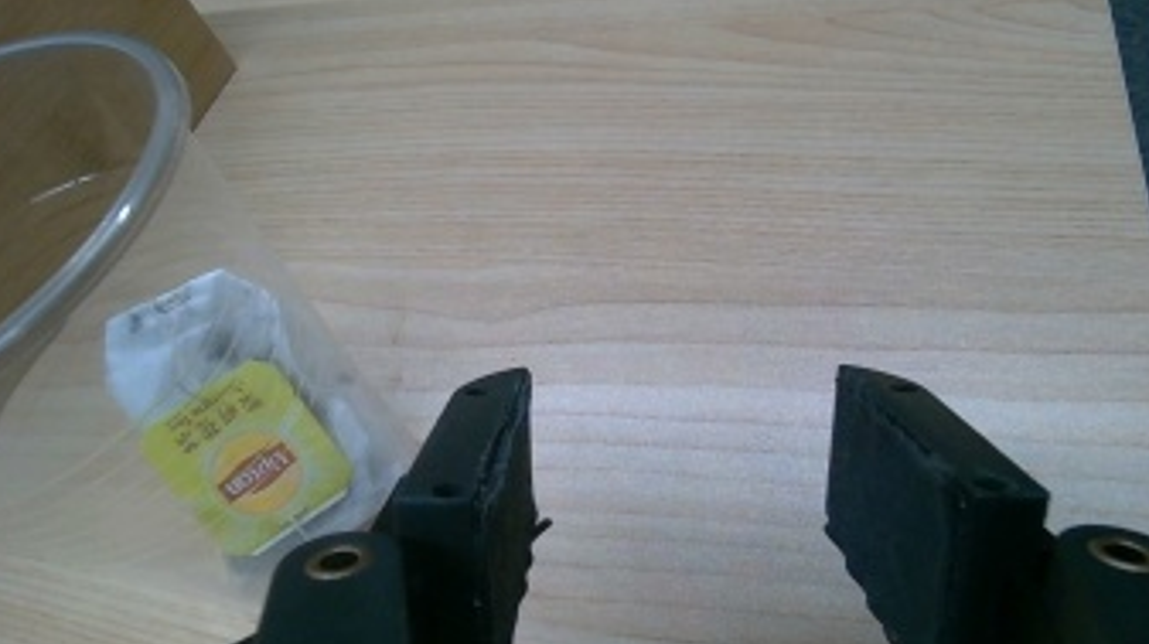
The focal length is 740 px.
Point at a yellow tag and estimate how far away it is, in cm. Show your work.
Position in the image: (247, 458)
Endpoints: (199, 393), (294, 522)
Size in pixels = √((294 - 199)² + (522 - 393)²) = 160 px
Real size ≈ 3.0 cm
Distance = focal length · real size / size in pixels = 740 · 3.0 / 160 = 13.9 cm
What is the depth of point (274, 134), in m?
0.248
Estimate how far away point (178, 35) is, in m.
0.253
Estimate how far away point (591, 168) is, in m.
0.205
